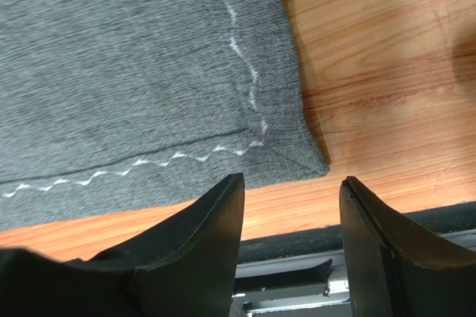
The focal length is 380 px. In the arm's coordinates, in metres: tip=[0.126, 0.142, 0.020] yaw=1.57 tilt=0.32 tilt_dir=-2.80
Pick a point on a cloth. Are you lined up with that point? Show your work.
Cloth: at (111, 74)
Where the gripper would land: (293, 166)
Gap right in the image ≈ -0.070 m
Gap up in the image ≈ 0.040 m
Image right, in the arm's axes = (cos(yaw), sin(yaw)) = (cos(1.57), sin(1.57)) = (0.001, 1.000)
Image up, in the arm's axes = (-sin(yaw), cos(yaw)) = (-1.000, 0.001)
Move = gap right × image right + gap up × image up = -0.070 × (0.001, 1.000) + 0.040 × (-1.000, 0.001) = (-0.040, -0.070) m
Target = tip + move = (0.126, 0.142) + (-0.040, -0.070) = (0.086, 0.072) m
Length of the move = √((-0.040)² + (-0.070)²) = 0.081 m
Lined up (within 0.02 m)? 0.081 ≥ 0.02, so no
